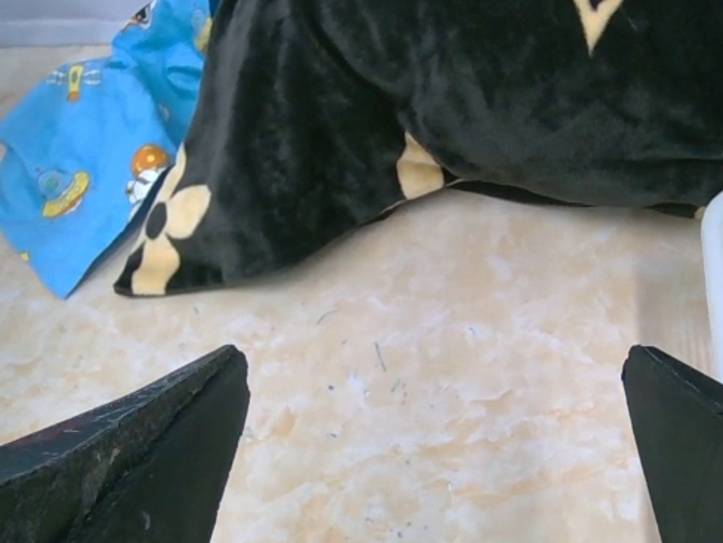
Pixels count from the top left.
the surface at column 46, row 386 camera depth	0.49 meters
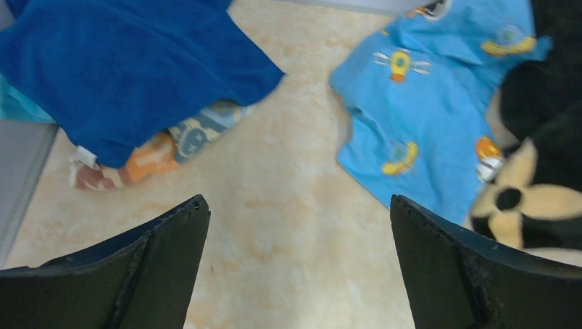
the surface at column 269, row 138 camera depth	0.39 meters
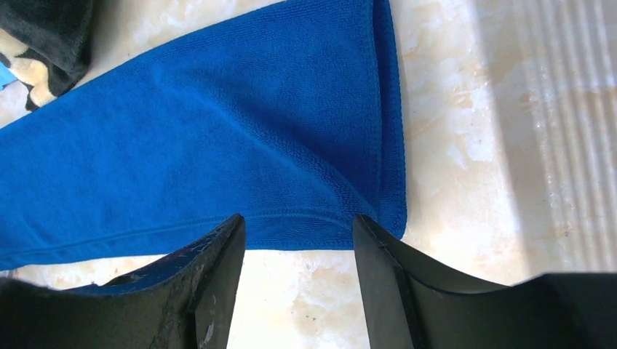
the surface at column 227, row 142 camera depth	0.22 meters
